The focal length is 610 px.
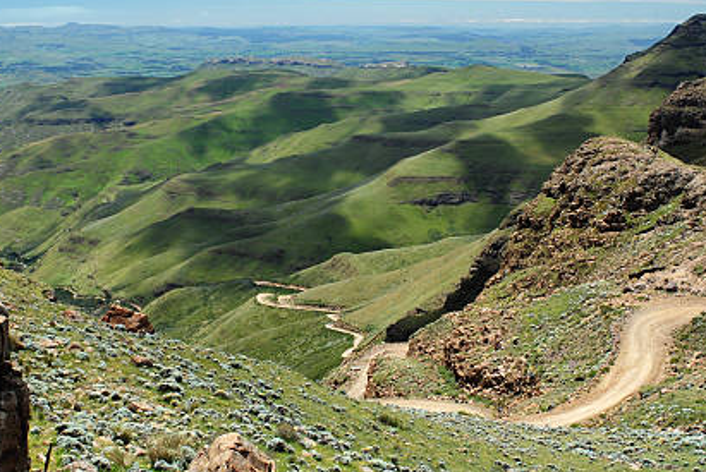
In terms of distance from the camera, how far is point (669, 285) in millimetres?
59657

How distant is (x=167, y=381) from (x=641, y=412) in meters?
34.0

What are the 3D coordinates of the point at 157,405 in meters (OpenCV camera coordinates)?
(-7.53, 6.50, 24.08)

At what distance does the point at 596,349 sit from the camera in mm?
55471

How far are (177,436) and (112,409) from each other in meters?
3.83

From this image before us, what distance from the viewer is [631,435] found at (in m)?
39.7

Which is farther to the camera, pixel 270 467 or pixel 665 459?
pixel 665 459

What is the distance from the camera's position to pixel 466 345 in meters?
68.3

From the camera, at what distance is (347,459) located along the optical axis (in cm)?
2455

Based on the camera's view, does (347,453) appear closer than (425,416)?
Yes

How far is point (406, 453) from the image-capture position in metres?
28.6

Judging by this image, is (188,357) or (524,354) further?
(524,354)

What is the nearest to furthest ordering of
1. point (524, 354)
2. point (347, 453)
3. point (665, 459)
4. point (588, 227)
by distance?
point (347, 453) → point (665, 459) → point (524, 354) → point (588, 227)

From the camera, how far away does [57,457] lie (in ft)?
57.9

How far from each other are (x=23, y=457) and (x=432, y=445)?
20.8 m

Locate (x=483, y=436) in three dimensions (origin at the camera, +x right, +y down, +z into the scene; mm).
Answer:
(7689, 11767, 37109)

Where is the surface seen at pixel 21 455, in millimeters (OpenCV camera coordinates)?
(-8141, 5371, 15423)

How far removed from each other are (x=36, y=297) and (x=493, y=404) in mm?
40018

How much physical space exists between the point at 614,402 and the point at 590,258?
29429mm

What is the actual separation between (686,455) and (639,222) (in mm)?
46678

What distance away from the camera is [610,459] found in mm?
33099

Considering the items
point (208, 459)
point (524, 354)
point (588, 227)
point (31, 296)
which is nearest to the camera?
point (208, 459)

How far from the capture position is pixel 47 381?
76.1 feet
